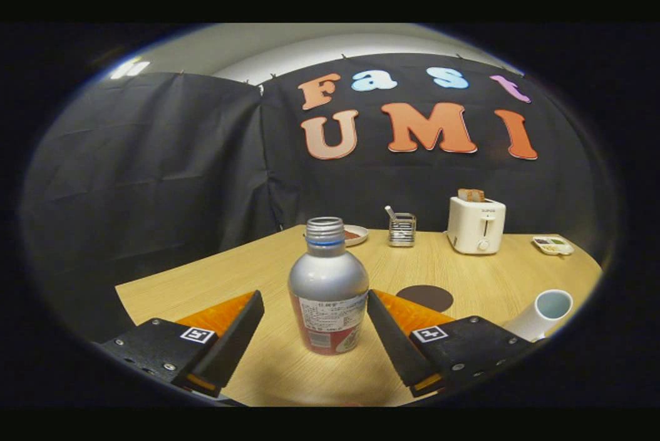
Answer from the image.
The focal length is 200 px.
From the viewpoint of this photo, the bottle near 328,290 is 15.1 cm away.
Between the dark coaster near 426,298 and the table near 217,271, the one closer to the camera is the dark coaster.
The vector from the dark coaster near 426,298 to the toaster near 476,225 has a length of 27.9 cm.
